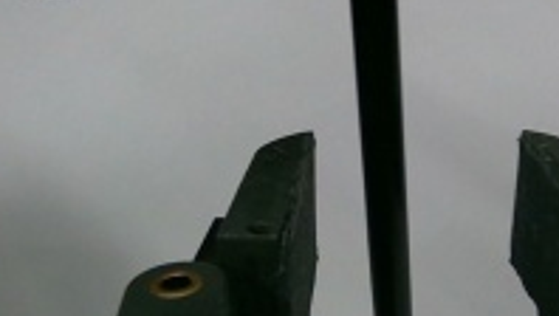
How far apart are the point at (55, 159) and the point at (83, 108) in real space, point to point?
About 0.041 metres.
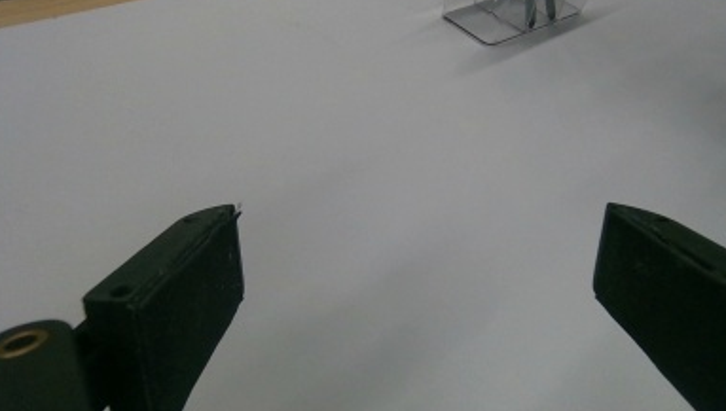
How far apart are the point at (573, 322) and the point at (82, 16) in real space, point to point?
About 0.390 metres.
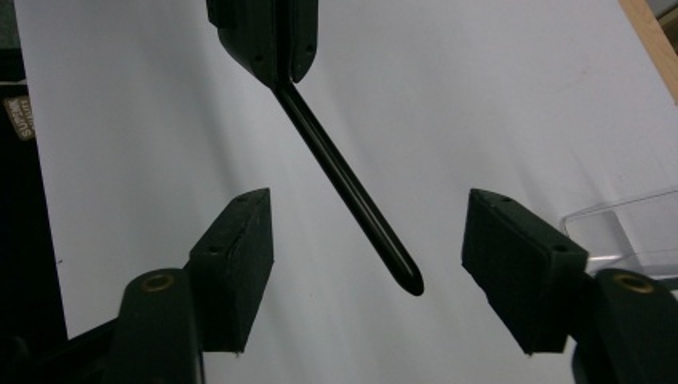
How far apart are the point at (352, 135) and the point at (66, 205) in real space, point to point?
About 0.158 metres.
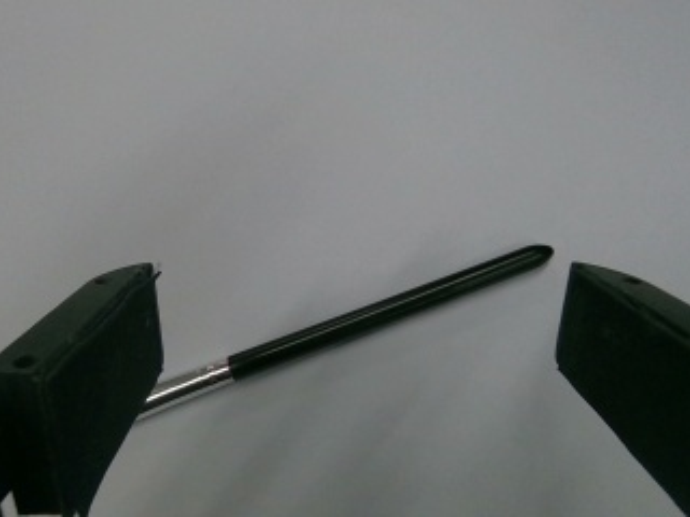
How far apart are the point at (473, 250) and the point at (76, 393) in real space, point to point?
About 0.120 metres.
